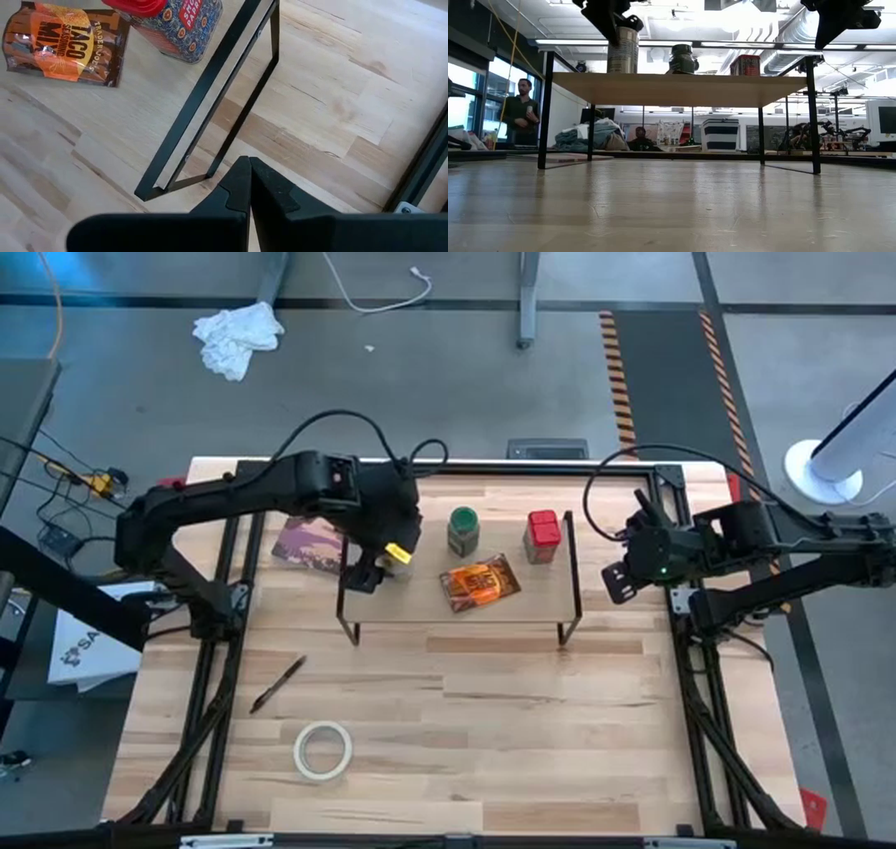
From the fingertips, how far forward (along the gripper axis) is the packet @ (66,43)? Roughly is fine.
14 cm
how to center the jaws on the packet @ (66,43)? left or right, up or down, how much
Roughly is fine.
left by 17 cm, then up by 5 cm
